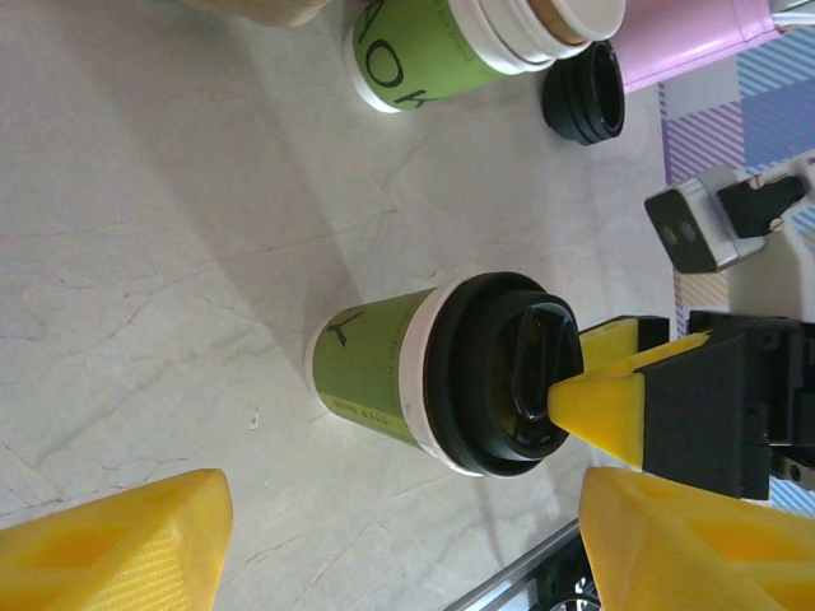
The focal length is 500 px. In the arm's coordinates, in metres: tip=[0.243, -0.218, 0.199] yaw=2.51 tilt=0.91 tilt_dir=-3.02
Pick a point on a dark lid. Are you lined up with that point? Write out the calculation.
Dark lid: at (504, 340)
Spot straight below the gripper: (129, 420)
Offset right in the image ≈ 0.096 m
Offset up in the image ≈ 0.033 m
Image right, in the arm's axes = (cos(yaw), sin(yaw)) = (cos(2.51), sin(2.51)) = (-0.807, 0.590)
Image up, in the arm's axes = (-sin(yaw), cos(yaw)) = (-0.590, -0.807)
Move = offset right × image right + offset up × image up = 0.096 × (-0.807, 0.590) + 0.033 × (-0.590, -0.807) = (-0.097, 0.030) m
Target = tip + move = (0.243, -0.218) + (-0.097, 0.030) = (0.146, -0.188) m
Distance to move = √((-0.097)² + 0.030²) = 0.102 m
Lined up (within 0.02 m)? 0.102 ≥ 0.02, so no
